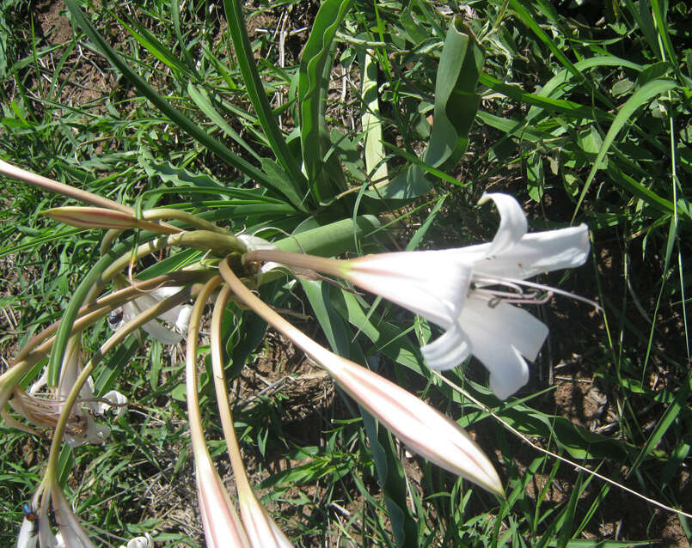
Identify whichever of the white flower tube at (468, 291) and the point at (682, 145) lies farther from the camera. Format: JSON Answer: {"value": "point at (682, 145)"}
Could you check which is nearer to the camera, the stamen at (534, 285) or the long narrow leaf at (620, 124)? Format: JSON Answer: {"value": "stamen"}
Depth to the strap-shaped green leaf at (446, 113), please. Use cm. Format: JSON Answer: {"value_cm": 45}
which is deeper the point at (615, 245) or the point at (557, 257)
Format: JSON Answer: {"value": "point at (615, 245)"}
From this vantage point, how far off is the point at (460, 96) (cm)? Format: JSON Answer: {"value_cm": 44}
